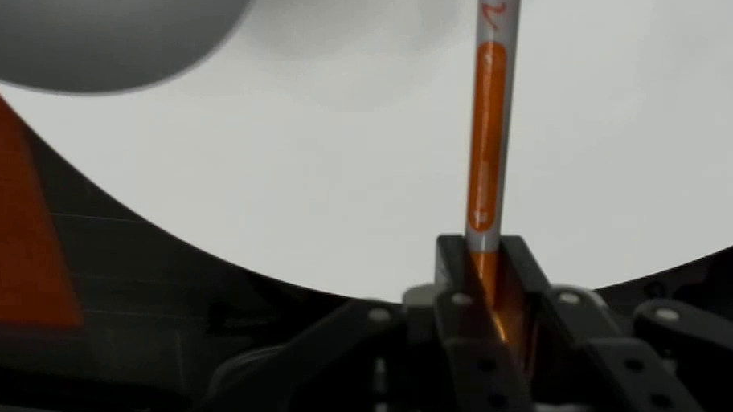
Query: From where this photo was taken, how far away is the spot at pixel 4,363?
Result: I'd estimate 201.9 cm.
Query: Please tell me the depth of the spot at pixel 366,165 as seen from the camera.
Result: Close to 39.7 cm.
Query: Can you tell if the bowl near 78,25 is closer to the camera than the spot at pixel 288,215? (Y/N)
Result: Y
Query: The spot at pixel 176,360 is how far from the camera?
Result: Depth: 204.4 cm.
